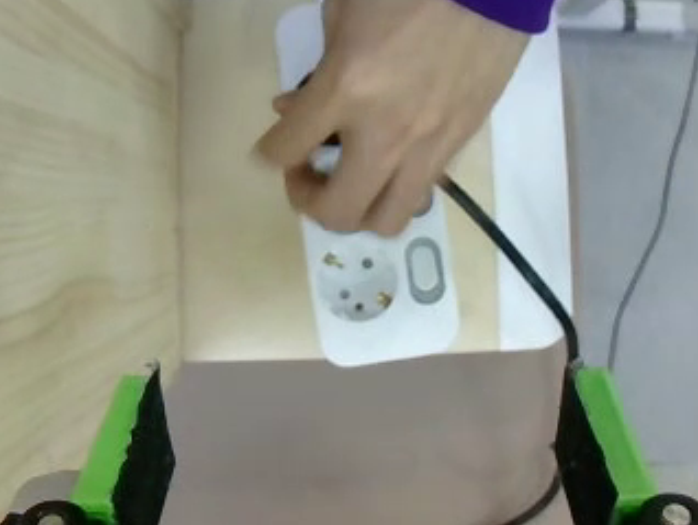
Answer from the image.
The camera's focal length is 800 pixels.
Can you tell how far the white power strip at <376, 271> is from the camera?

14.8 inches

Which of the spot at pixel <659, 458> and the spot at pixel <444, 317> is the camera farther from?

The spot at pixel <659, 458>

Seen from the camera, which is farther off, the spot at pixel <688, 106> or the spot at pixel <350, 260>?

The spot at pixel <688, 106>

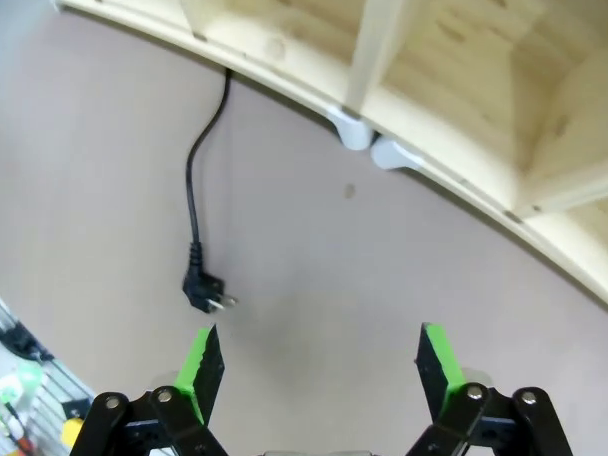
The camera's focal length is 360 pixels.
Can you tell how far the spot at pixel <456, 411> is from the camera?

3.2 inches

